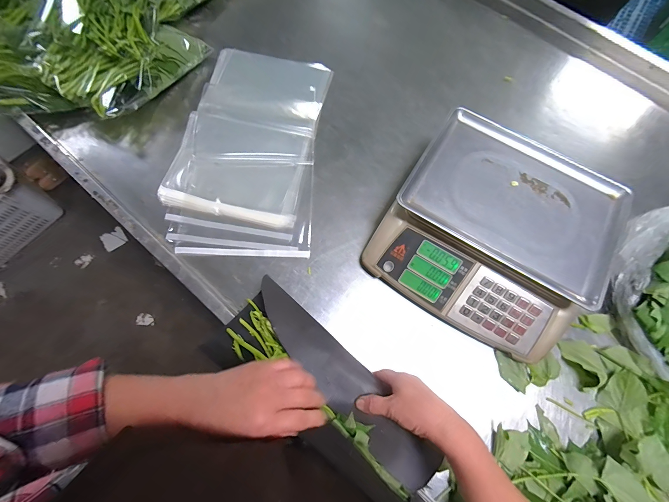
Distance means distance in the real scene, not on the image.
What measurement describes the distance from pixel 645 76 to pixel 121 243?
1.867 meters

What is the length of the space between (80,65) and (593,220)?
995 mm

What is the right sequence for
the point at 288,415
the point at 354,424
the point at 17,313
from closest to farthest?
the point at 288,415 → the point at 354,424 → the point at 17,313

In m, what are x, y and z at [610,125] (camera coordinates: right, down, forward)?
(0.628, -0.285, 0.655)

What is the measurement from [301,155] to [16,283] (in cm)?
140.0

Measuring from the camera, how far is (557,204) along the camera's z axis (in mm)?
487

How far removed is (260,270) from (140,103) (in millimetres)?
455

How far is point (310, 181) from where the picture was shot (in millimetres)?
593

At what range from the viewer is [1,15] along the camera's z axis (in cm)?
64.0

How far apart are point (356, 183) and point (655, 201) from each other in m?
0.657

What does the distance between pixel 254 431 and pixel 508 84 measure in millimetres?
877

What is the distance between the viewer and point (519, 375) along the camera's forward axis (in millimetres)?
491

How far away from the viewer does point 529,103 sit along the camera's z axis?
2.269 ft

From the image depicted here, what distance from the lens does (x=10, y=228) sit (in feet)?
3.722

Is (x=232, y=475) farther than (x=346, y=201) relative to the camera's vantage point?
No

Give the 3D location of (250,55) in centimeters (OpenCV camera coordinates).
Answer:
(-20.3, -47.3, 69.7)

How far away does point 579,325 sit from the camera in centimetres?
53.0

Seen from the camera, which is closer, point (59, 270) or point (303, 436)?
point (303, 436)

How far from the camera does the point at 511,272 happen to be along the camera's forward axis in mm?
467

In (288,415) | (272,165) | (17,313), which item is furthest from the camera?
(17,313)

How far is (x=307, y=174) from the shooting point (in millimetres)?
599

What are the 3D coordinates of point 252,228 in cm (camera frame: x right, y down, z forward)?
(-15.8, -4.4, 55.5)

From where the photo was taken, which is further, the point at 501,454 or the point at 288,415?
the point at 501,454
